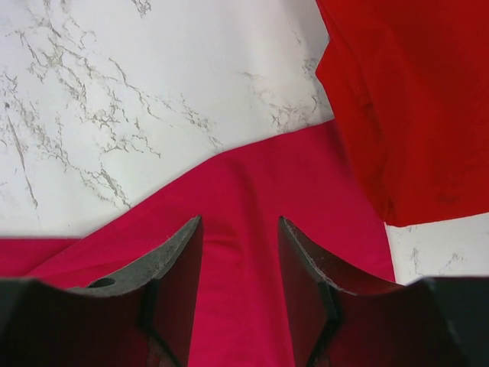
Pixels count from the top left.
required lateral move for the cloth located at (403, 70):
Right.
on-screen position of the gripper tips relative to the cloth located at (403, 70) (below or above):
Below.
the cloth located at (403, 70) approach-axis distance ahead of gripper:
5.8 cm.
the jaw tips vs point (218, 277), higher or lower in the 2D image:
Higher.
